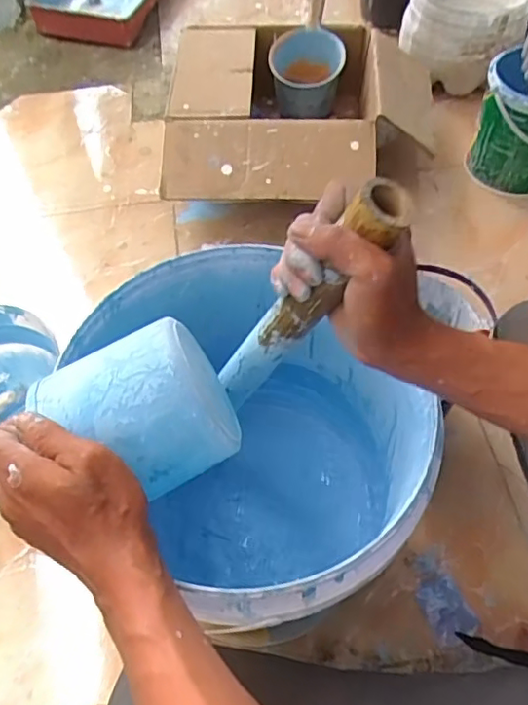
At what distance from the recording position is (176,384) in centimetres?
38.7

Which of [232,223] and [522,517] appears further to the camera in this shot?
[232,223]

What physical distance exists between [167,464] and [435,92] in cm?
116.3

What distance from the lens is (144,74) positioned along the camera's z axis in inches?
54.17

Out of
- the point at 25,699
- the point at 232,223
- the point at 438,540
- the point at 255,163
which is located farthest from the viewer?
the point at 232,223

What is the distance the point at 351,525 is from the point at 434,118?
871 mm

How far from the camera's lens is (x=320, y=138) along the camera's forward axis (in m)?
0.959

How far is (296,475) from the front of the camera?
702mm

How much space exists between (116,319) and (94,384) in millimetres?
151

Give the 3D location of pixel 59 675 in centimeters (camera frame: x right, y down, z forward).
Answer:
(-23.5, 37.1, 67.8)

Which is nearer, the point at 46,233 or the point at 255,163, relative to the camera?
the point at 255,163

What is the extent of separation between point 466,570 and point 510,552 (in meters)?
0.066

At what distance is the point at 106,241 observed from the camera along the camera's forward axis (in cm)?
106.1

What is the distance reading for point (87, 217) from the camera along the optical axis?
3.585ft

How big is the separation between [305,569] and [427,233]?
67.0 cm

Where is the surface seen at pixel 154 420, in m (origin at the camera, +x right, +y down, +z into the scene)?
(-0.072, 0.044, 0.385)

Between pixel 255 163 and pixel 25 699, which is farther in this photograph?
pixel 255 163

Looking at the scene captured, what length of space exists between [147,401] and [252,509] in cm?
33.5

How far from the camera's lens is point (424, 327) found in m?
0.376

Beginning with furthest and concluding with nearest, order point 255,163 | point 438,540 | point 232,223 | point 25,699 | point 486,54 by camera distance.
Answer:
point 486,54 > point 232,223 > point 255,163 > point 438,540 > point 25,699

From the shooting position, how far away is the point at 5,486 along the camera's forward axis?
35.0cm

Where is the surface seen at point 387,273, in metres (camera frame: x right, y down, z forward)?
(0.071, -0.046, 0.342)

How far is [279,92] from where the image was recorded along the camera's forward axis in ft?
3.838
